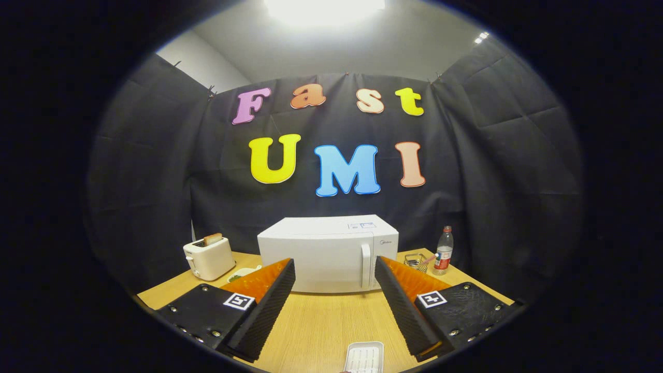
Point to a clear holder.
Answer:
(416, 260)

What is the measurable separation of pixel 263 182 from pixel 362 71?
3.820ft

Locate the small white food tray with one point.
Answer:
(364, 357)

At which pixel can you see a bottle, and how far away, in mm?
[444, 250], 459 mm

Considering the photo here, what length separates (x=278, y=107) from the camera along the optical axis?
0.90 m

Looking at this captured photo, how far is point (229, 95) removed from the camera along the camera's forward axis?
0.87 metres

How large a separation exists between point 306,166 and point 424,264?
759 mm

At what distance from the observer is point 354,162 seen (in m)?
0.89

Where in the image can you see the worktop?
(321, 321)

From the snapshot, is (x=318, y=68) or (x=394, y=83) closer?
(x=394, y=83)

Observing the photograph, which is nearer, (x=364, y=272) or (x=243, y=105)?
(x=364, y=272)

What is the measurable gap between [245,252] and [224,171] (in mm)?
557

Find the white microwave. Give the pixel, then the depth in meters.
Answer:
(328,254), 0.431 meters

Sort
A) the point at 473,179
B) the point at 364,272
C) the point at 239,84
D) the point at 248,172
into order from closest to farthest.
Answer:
the point at 364,272
the point at 473,179
the point at 248,172
the point at 239,84

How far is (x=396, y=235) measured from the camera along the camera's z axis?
0.42 m

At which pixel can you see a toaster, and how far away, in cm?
(209,257), 45.5 cm

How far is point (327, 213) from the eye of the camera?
0.88 metres

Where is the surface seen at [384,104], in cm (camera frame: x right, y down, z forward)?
(30.8, -64.6, 91.5)

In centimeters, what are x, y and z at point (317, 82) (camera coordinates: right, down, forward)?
(-12.8, -87.8, 92.5)

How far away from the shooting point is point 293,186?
2.892ft

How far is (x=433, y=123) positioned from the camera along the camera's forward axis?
88.1 centimetres

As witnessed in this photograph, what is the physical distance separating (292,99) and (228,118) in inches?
18.11

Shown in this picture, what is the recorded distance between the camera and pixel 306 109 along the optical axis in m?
0.91
